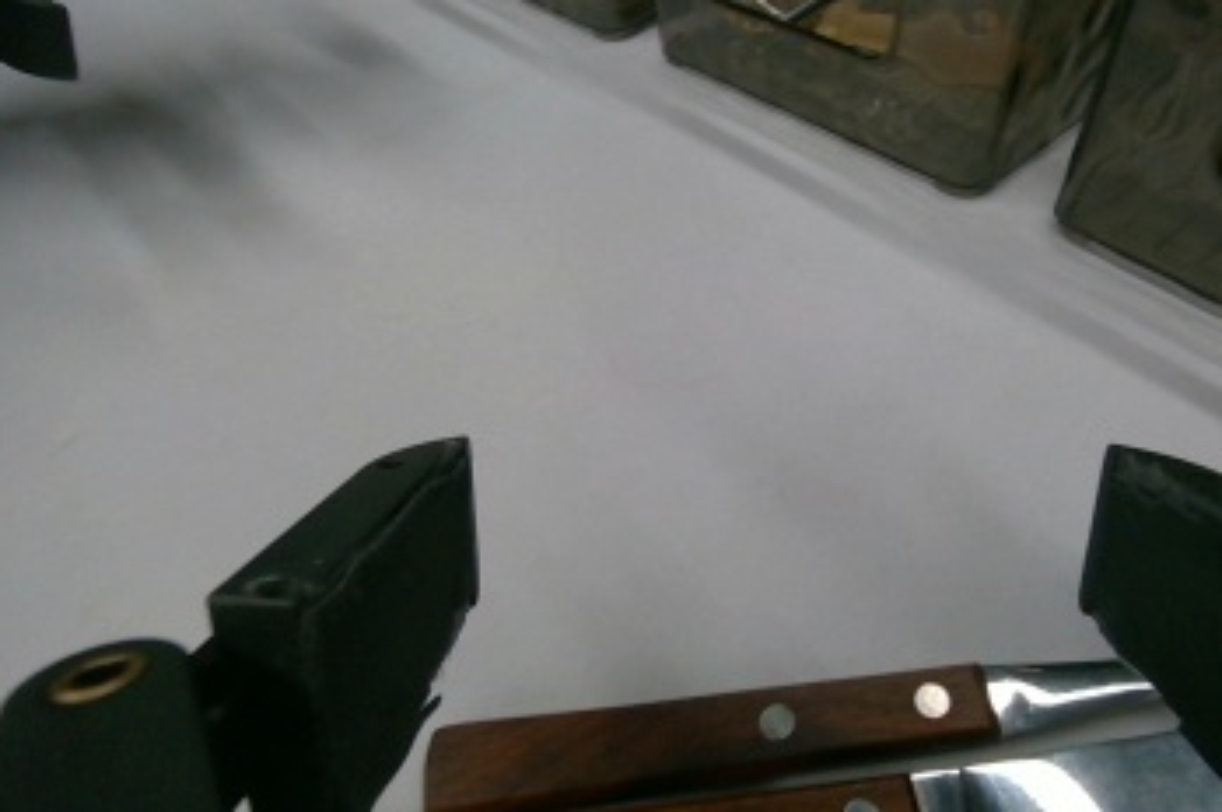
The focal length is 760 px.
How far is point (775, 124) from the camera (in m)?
0.262
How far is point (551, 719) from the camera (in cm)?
13.4
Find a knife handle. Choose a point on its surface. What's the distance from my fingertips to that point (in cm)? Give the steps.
Where the fingertips would meet: pixel (762, 478), depth ~ 11.2 cm
Knife handle: pixel (526, 764), depth ~ 12.8 cm
Ahead = object depth - fingertip depth = 12.8 - 11.2 = 1.6 cm
Right of the fingertips ~ -3.9 cm
Down from the fingertips ~ 5.0 cm
Distance = sqrt(ahead**2 + right**2 + down**2) = sqrt(1.6**2 + (-3.9)**2 + 5.0**2) = 6.5 cm
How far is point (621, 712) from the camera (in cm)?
13.3
